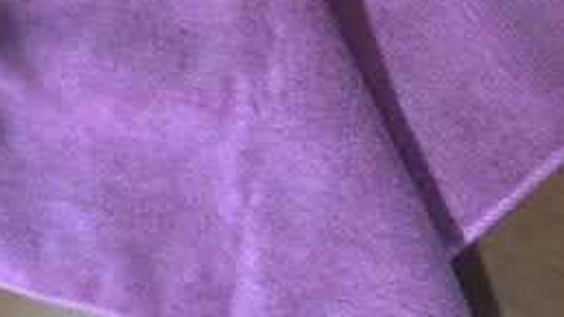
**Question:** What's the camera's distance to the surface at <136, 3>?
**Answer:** 272 millimeters

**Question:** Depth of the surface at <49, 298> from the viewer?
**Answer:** 279 millimeters

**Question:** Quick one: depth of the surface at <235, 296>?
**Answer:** 259 millimeters

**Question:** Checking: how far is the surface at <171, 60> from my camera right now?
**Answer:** 262 millimeters

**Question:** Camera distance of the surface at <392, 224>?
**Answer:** 233 millimeters

